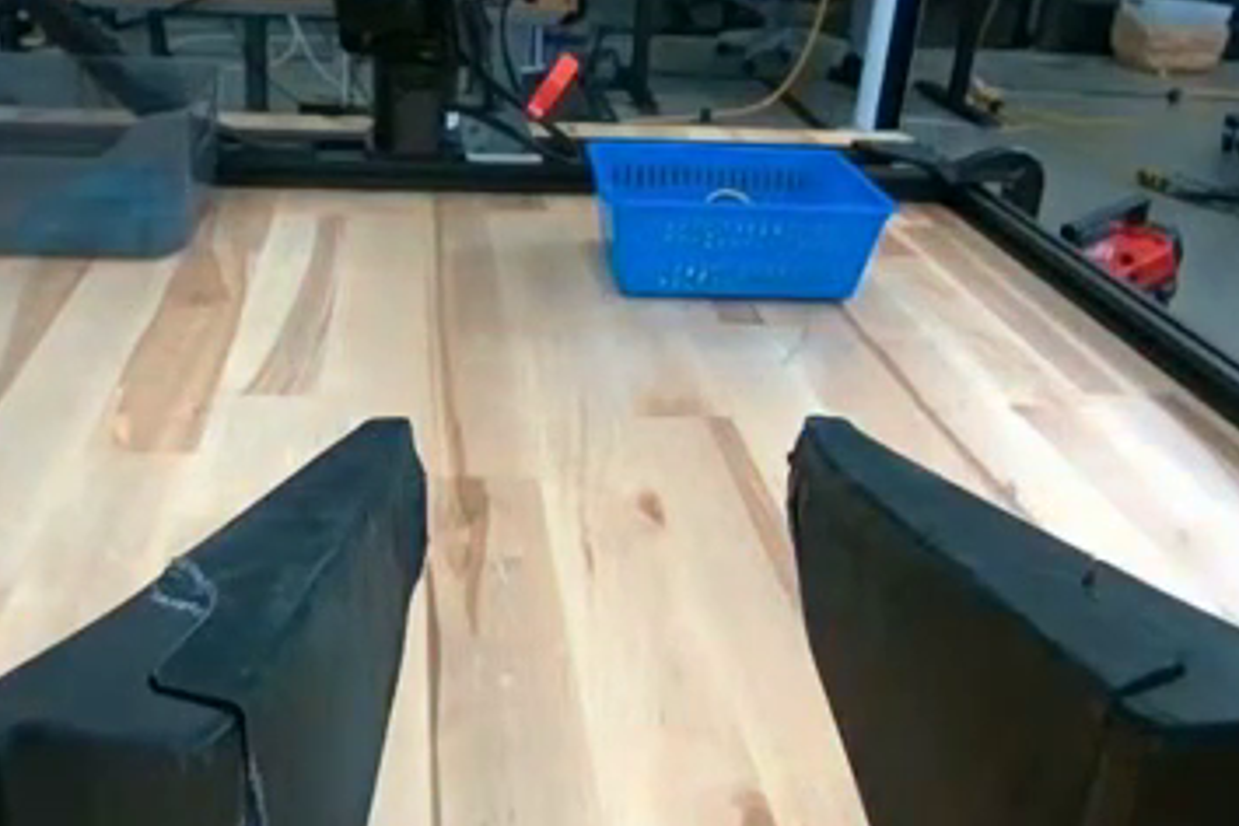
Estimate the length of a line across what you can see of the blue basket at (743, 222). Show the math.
Real size ~ 14.3 cm
Edges: (602, 217), (882, 223)
Apparent size = sqrt((882 - 602)**2 + (223 - 217)**2) = 280 px
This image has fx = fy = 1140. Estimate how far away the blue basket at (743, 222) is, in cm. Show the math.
Depth = focal length * real size / apparent size = 1140 * 14.3 / 280 = 58.2 cm
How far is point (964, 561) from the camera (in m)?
0.076
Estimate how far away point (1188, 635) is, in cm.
6.6
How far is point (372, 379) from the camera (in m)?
0.502
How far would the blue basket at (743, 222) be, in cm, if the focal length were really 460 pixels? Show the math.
Depth = focal length * real size / apparent size = 460 * 14.3 / 280 = 23.5 cm
